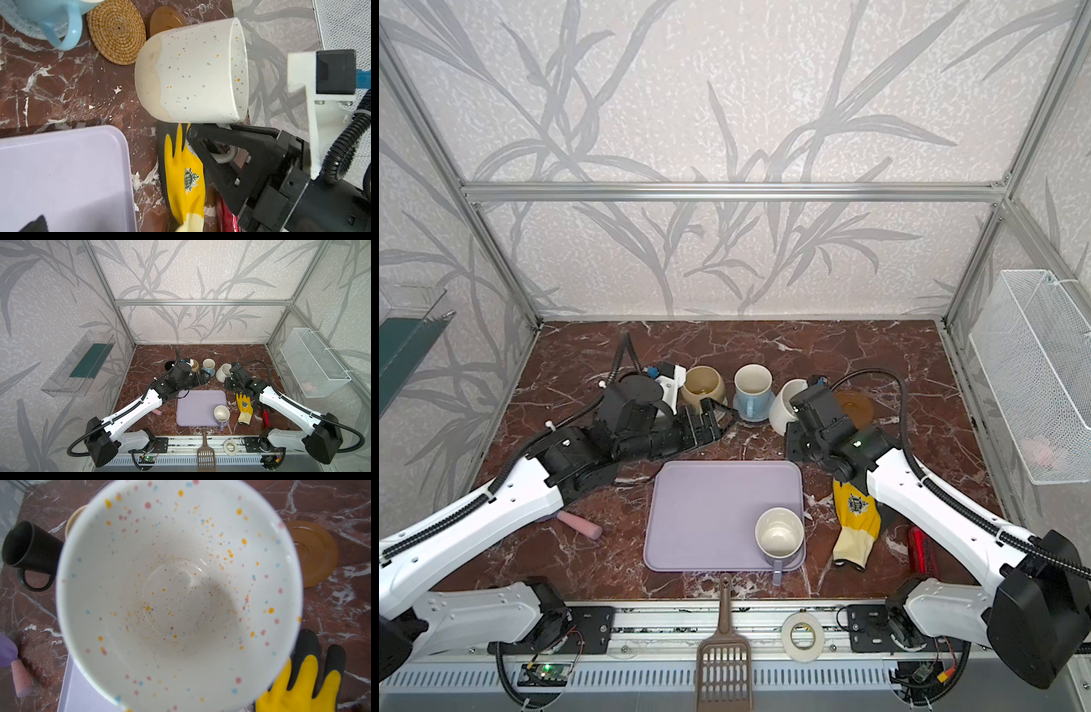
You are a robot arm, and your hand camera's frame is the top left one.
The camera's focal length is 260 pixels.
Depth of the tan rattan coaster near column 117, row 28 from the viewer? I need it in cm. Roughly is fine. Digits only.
37
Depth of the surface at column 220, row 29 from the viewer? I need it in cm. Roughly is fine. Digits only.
21
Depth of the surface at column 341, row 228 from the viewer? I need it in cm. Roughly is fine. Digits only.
20
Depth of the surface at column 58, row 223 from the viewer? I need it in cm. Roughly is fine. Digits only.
29
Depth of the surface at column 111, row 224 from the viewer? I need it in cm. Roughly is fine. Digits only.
35
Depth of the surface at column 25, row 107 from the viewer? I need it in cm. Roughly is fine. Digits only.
28
